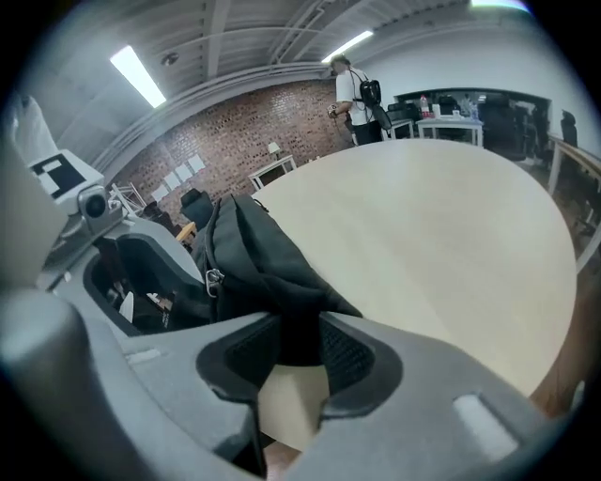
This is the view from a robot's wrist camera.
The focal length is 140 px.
Judging from the image, how far is the point at (x=420, y=164) from the point at (x=184, y=144) in meters? Leave out the unit. -> 3.30
How much farther into the scene does the point at (x=271, y=136) lie than the point at (x=184, y=144) in meters? Leave out the unit. -> 0.75
Quick one: the point at (x=222, y=125) nearer the lens than the point at (x=333, y=158)? -> no
The point at (x=420, y=164) is how far from the camera in meters? Leave out the unit. -> 0.28
Estimate depth: the point at (x=186, y=179). Give it in meters. Leave out the unit. -> 2.07
Not the pixel distance, the real one: how far is the point at (x=182, y=219) from the point at (x=333, y=158) in meters? Leave out the unit. -> 3.01
